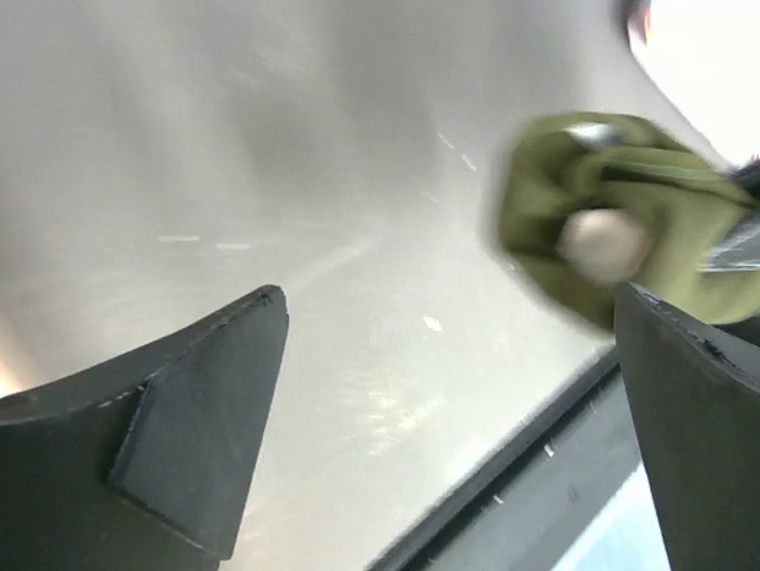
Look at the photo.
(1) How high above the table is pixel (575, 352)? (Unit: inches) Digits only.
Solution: 0.0
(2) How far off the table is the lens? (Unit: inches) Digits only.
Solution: 8.8
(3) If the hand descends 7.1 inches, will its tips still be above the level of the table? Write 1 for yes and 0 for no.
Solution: 0
